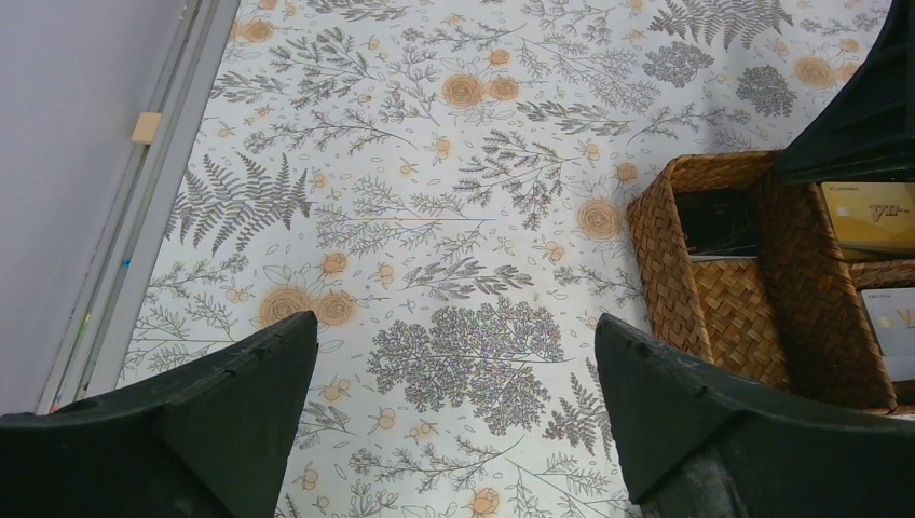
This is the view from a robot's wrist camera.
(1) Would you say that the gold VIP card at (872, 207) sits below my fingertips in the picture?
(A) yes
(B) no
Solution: (B)
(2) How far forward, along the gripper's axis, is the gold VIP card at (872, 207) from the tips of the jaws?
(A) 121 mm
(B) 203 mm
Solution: (B)
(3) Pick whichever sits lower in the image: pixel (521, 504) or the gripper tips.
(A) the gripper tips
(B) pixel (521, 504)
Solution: (B)
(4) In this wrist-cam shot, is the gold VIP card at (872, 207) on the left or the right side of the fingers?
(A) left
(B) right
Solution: (B)
